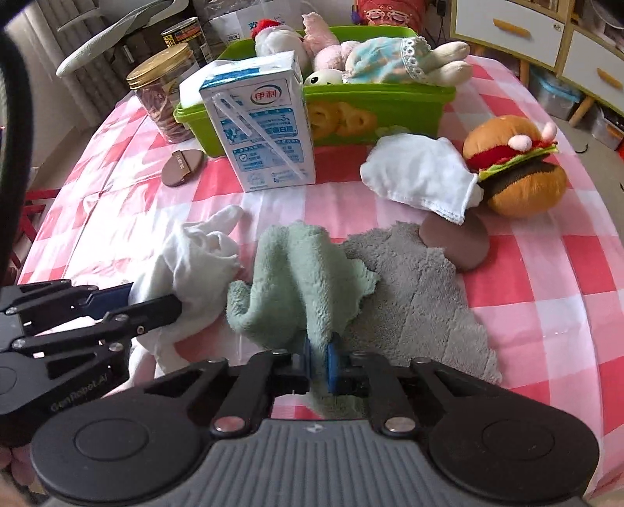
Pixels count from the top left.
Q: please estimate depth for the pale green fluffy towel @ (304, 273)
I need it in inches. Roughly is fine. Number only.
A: 6
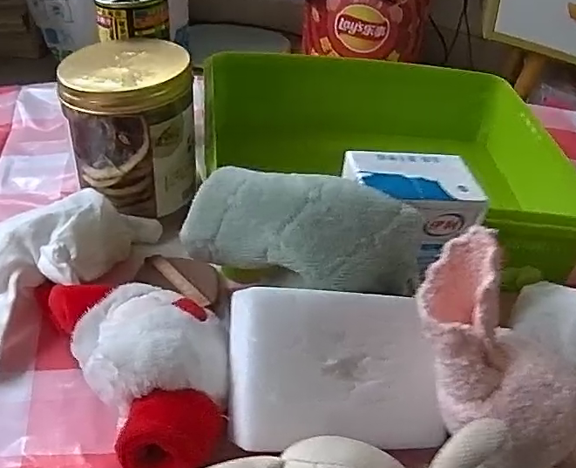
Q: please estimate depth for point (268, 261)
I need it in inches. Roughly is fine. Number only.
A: 12
